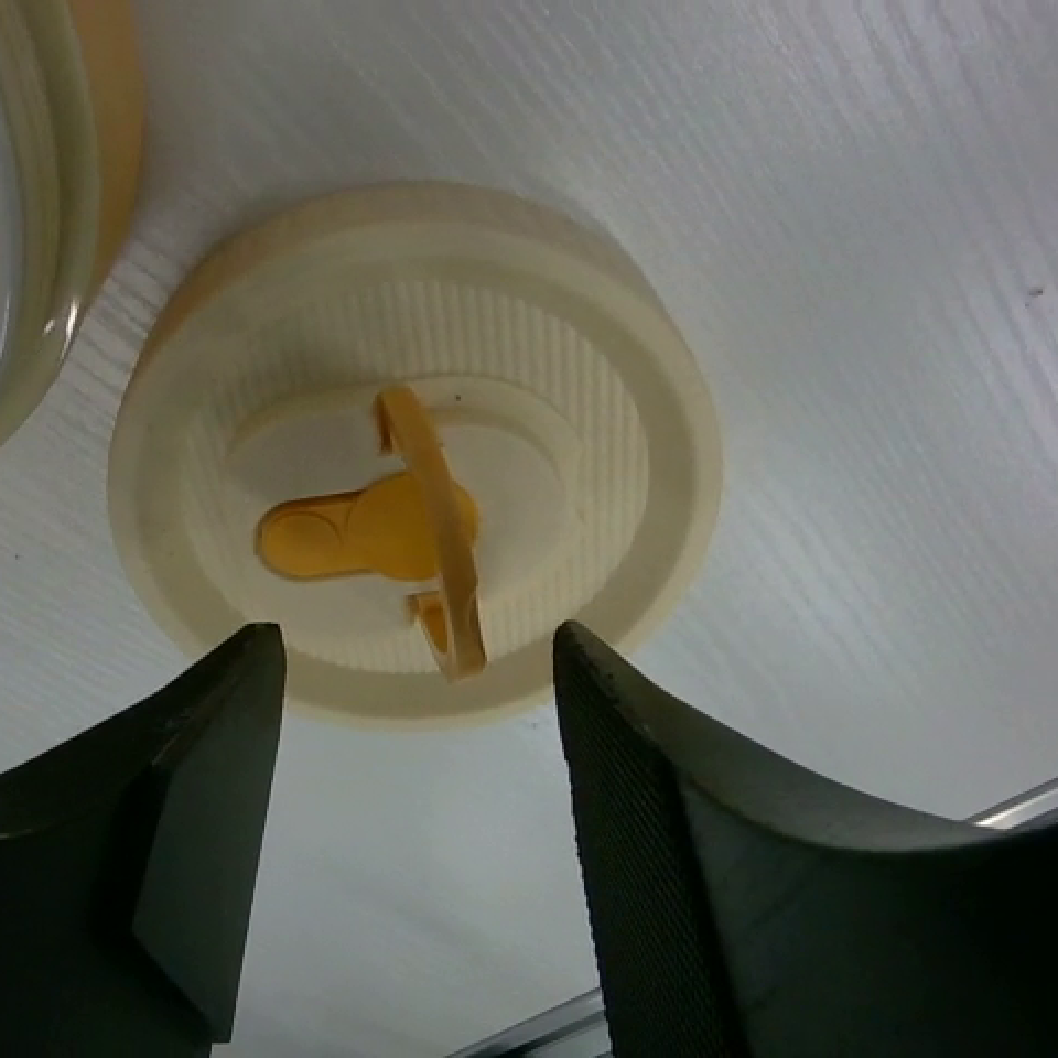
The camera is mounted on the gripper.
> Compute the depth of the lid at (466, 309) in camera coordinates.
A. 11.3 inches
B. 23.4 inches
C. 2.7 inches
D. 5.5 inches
D.
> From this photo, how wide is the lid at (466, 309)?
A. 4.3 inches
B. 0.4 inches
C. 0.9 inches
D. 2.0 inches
A.
